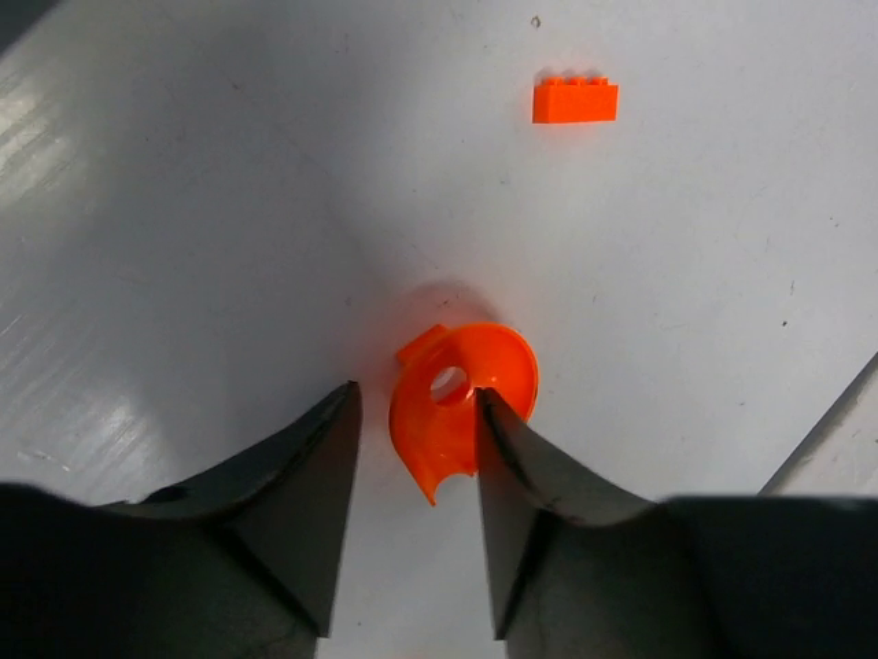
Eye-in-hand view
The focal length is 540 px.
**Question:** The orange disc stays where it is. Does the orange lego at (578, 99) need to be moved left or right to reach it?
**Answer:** Left

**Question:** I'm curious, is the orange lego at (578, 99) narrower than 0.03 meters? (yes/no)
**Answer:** Yes

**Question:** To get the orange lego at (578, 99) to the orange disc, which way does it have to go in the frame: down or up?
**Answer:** Down

